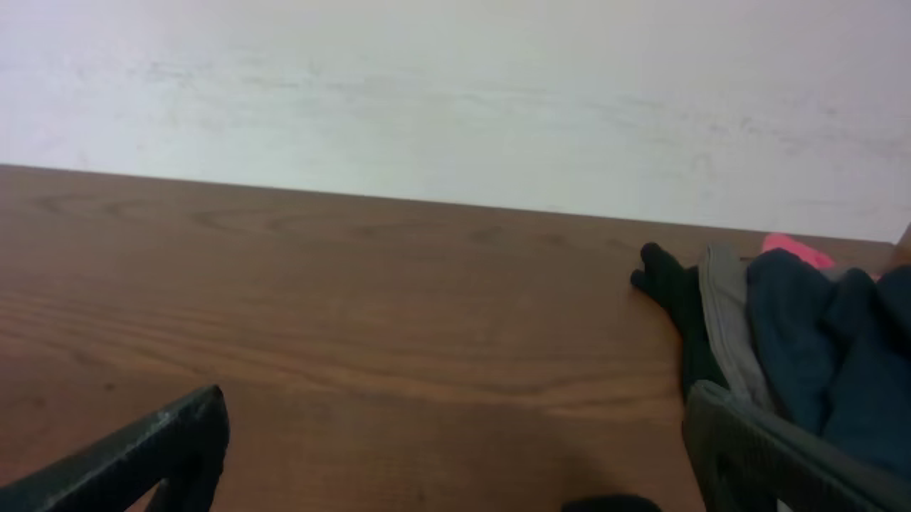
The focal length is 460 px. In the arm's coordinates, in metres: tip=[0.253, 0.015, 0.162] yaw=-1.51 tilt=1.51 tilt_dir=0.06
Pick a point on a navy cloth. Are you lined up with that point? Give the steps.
Navy cloth: at (830, 326)
Going straight down, the gripper lands: below the picture
Offset right in the picture ≈ 0.279 m
Offset up in the picture ≈ 0.205 m
Picture right, in the arm's axes = (cos(yaw), sin(yaw)) = (cos(-1.51), sin(-1.51)) = (0.061, -0.998)
Picture up, in the arm's axes = (-sin(yaw), cos(yaw)) = (0.998, 0.061)
Move = offset right · picture right + offset up · picture up = 0.279 · (0.061, -0.998) + 0.205 · (0.998, 0.061) = (0.222, -0.266) m
Target = tip + move = (0.253, 0.015) + (0.222, -0.266) = (0.475, -0.251) m
Length of the move = √(0.222² + (-0.266)²) = 0.346 m
Lined up (within 0.02 m)? 0.346 ≥ 0.02, so no
